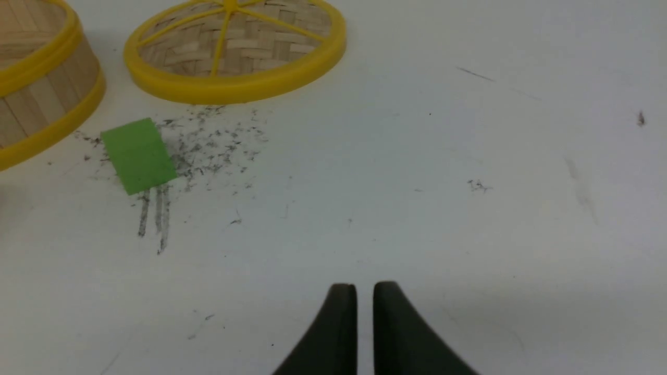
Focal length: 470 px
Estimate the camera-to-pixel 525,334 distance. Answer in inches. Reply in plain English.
Measured from the camera, pixel 525,334 is 8 in away.
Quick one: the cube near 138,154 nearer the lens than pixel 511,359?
no
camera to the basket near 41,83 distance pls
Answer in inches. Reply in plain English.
From the viewpoint of this photo, the basket near 41,83 is 12 in away.
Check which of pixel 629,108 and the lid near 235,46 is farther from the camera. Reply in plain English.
Comparing the lid near 235,46 and pixel 629,108, the more distant object is the lid near 235,46.
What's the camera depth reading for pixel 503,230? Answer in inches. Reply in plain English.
The z-distance from the camera to pixel 503,230 is 10 in.
